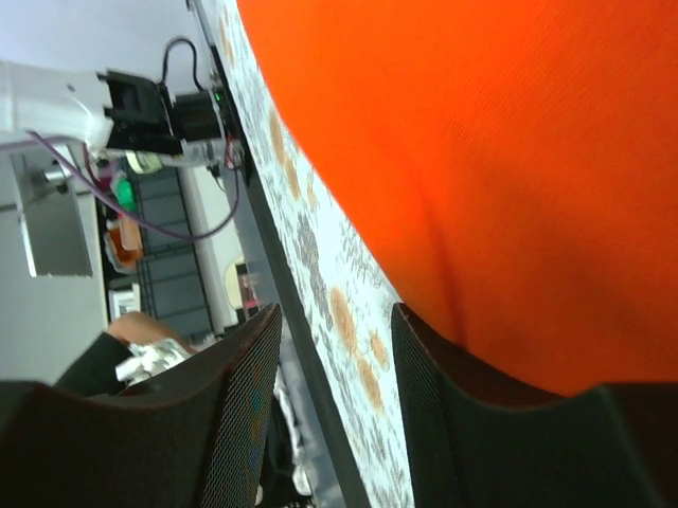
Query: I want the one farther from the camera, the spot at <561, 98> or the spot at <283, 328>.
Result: The spot at <283, 328>.
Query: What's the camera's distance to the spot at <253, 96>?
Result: 357 mm.
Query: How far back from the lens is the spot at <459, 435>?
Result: 65 mm.
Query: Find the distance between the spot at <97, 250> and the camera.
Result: 2450 mm.
